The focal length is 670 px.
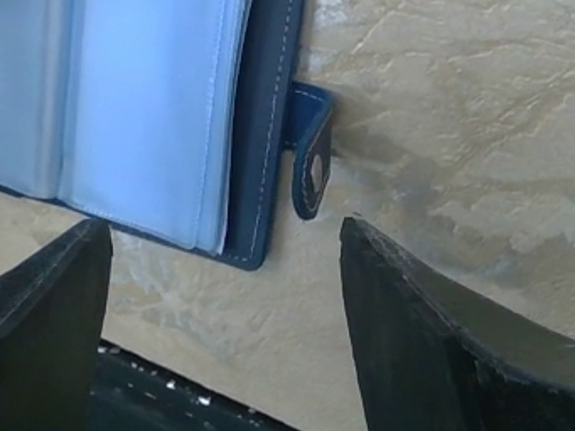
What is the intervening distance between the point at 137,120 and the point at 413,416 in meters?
0.145

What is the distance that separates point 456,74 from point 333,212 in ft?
0.182

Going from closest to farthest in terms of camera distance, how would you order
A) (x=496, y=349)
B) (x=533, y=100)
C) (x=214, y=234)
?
(x=496, y=349)
(x=533, y=100)
(x=214, y=234)

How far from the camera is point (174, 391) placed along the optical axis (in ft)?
0.808

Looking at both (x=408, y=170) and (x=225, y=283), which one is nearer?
(x=408, y=170)

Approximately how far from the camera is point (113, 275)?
0.246 meters

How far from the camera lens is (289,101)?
0.198 metres

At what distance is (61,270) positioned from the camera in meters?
0.107

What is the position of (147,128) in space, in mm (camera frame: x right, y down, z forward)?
(-45, -28, 209)

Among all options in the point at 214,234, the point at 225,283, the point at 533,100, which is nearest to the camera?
the point at 533,100

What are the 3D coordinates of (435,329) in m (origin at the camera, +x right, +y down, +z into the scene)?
(0.019, 0.014, 0.088)

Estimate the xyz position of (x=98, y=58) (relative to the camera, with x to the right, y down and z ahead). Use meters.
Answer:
(-0.062, -0.052, 0.211)

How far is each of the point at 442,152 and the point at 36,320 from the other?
132 mm

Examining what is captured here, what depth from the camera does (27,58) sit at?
22.2 cm

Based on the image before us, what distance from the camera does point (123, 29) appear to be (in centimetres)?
20.4

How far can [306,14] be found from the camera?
195 millimetres

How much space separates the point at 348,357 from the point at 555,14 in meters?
0.119

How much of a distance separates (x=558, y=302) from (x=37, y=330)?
0.149 metres

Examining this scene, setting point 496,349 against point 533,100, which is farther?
point 533,100

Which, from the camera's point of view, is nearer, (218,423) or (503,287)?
(503,287)

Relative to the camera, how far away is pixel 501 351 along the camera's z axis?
3.12 inches

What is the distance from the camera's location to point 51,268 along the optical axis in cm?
10.8

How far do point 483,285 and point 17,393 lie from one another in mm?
146
